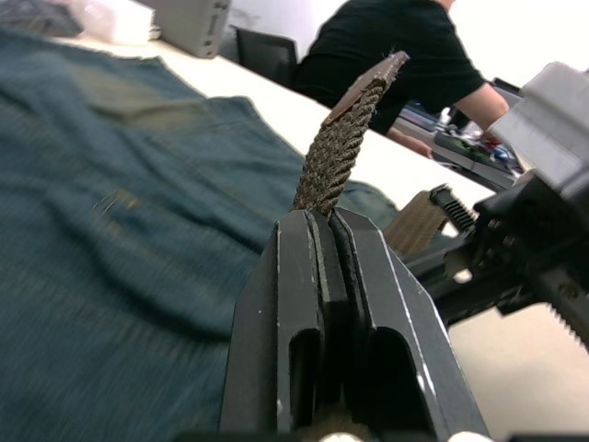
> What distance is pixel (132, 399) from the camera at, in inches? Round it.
About 6 inches.
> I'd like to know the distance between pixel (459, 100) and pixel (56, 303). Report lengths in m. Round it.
About 1.01 metres.
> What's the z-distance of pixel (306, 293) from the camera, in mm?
About 62 millimetres.
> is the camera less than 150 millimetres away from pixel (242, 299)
Yep.
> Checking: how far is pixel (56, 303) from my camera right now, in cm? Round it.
About 16 centimetres.
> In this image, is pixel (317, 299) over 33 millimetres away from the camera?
Yep.
